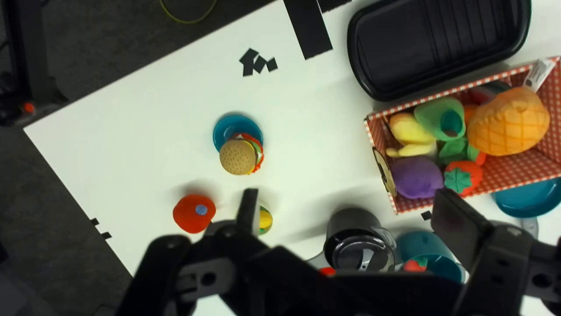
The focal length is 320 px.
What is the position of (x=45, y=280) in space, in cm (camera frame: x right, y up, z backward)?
(-164.7, -84.9, -224.7)

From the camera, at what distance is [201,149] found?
653mm

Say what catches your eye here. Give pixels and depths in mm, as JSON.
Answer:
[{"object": "black pot", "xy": [353, 219], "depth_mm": 602}, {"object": "lid", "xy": [366, 254], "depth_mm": 578}]

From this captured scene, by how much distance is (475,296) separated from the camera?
0.250 feet

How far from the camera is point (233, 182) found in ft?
2.20

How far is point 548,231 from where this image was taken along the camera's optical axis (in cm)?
62.2

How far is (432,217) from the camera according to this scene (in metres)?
0.16

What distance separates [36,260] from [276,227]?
7.450 ft

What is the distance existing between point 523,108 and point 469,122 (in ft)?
0.23

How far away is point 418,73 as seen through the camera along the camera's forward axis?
0.54 m

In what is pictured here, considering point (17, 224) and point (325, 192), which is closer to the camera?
point (325, 192)

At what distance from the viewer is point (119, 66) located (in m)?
1.59

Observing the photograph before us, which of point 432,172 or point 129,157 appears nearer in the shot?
point 432,172

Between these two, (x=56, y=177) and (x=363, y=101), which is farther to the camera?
(x=56, y=177)

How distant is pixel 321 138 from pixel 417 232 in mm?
276

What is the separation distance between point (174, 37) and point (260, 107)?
3.634 ft

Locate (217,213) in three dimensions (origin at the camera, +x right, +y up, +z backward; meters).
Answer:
(-0.142, -0.120, -0.710)

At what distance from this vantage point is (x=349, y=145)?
607mm
